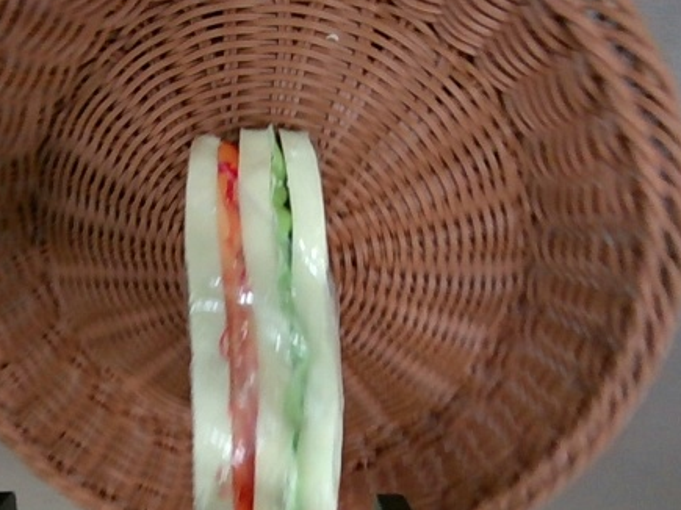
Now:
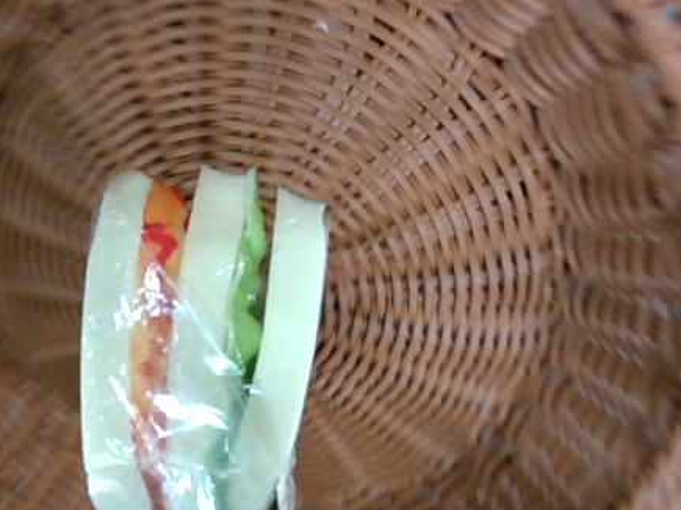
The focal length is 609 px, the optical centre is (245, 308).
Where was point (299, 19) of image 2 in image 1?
[315, 32]
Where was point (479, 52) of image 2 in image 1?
[456, 51]
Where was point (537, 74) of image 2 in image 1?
[501, 65]
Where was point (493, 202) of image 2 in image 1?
[474, 169]
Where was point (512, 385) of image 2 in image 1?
[498, 321]
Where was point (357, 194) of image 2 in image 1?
[367, 168]
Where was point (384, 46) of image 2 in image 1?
[382, 50]
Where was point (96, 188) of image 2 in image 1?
[148, 177]
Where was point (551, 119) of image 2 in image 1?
[514, 100]
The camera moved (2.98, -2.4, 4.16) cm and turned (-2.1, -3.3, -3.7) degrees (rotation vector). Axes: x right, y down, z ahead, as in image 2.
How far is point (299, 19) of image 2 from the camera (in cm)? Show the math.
Same point in image 1: (315, 32)
Lens distortion: small
Without the rotation = (315, 32) rotated by (2.1, 3.3, 3.7) degrees = (371, 8)
Shift in x = 371 - 299 = 72 px
Pixels from centre = 371 - 245 = 126 px
Depth = (focal length * move right - pixels from centre * move ahead) / shift = (609 * 2.98 - 126 * 4.16) / 72 = (1814.82 - 524.16) / 72 = 1290.66 / 72 = 17.9 cm
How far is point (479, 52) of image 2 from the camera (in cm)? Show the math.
Same point in image 1: (456, 51)
Lens distortion: small
Without the rotation = (456, 51) rotated by (2.1, 3.3, 3.7) degrees = (518, 34)
Shift in x = 518 - 479 = 39 px
Pixels from centre = 518 - 245 = 273 px
Depth = (focal length * move right - pixels from centre * move ahead) / shift = (609 * 2.98 - 273 * 4.16) / 39 = (1814.82 - 1135.68) / 39 = 679.14 / 39 = 17.4 cm
